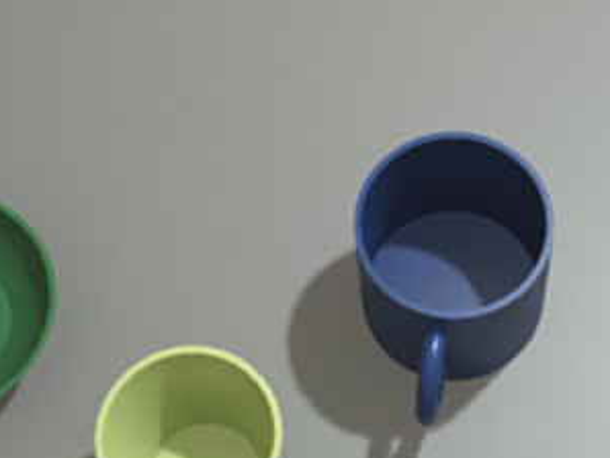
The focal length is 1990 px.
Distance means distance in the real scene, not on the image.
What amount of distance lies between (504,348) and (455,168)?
8.9 centimetres

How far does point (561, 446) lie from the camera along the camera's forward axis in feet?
3.117

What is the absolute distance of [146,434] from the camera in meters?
0.937

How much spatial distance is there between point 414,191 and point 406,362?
0.083 m

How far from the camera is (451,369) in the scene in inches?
37.30

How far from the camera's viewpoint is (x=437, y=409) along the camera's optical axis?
92.2 cm

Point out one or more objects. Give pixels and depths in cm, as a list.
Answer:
- cup (191, 440): 95.9 cm

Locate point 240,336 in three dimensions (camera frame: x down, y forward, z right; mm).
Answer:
(53, 981, -32)

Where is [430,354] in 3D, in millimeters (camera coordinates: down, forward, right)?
(56, 884, 56)

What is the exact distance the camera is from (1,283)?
99.4 centimetres

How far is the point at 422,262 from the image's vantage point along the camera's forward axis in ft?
3.230

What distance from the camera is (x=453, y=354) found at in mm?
926

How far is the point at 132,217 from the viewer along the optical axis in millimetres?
1008
